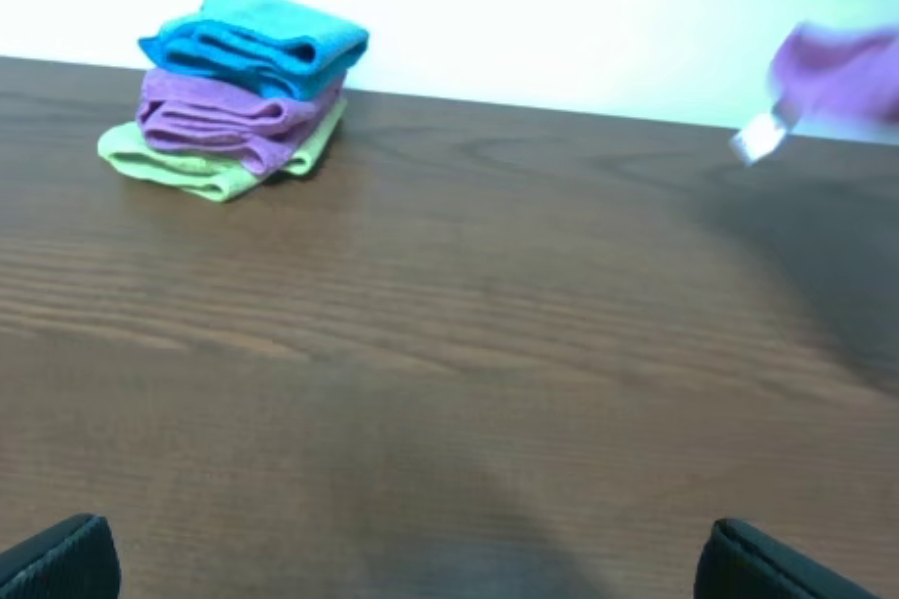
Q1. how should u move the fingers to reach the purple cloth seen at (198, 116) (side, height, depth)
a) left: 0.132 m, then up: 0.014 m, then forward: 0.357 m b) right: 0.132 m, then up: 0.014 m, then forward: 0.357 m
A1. a) left: 0.132 m, then up: 0.014 m, then forward: 0.357 m

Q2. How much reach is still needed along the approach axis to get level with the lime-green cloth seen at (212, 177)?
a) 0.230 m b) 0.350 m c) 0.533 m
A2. b) 0.350 m

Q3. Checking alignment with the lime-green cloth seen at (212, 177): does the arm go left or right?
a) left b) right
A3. a) left

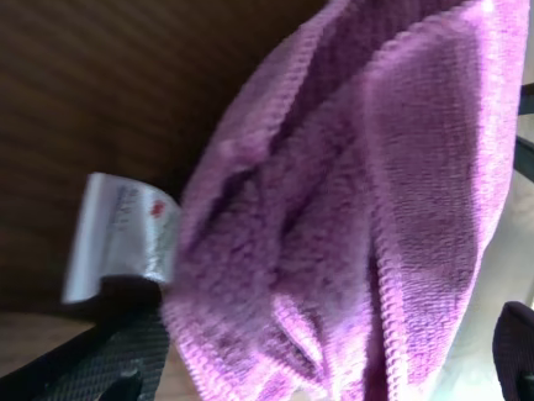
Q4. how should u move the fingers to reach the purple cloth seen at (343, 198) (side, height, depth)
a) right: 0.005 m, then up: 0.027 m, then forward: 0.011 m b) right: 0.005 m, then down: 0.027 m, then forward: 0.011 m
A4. a) right: 0.005 m, then up: 0.027 m, then forward: 0.011 m

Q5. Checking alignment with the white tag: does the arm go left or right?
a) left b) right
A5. a) left

